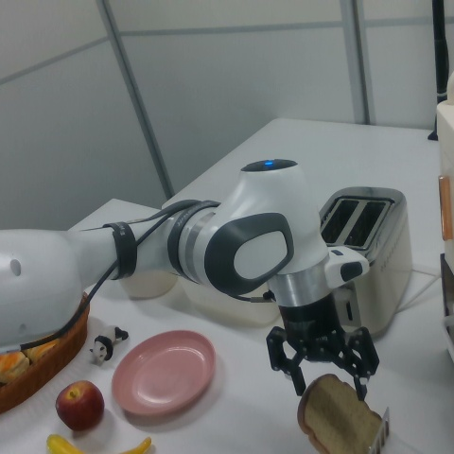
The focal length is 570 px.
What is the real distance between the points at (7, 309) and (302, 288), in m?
0.34
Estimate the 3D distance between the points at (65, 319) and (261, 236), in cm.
21.9
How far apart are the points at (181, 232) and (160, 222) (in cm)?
4.5
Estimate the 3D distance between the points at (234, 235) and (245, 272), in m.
0.04
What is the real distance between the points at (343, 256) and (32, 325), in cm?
38.5
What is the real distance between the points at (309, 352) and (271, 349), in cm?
5.6
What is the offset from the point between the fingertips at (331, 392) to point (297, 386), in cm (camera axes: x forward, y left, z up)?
0.6, 4.8, 0.8
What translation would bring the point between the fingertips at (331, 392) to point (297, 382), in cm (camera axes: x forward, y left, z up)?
0.5, 4.8, 1.3
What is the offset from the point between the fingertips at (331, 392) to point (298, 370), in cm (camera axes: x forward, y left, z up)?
1.1, 4.6, 2.9
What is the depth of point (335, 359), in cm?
75.7
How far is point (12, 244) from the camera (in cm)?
50.5
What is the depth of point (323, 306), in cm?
72.2
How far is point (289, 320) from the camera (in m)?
0.73
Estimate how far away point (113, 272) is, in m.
0.66
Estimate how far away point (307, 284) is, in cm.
69.9
